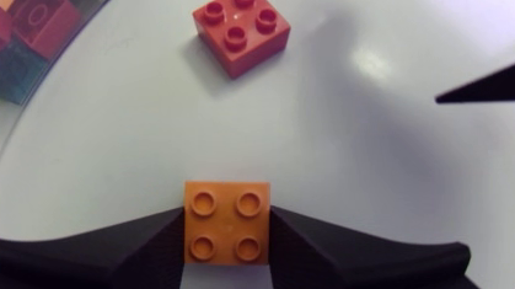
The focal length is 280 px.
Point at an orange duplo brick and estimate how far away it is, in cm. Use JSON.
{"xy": [228, 224], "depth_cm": 9.6}
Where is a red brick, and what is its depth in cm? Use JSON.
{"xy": [240, 27], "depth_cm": 10.7}
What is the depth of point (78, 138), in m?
0.127
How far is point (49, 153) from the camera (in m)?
0.127
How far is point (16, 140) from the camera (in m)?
0.130
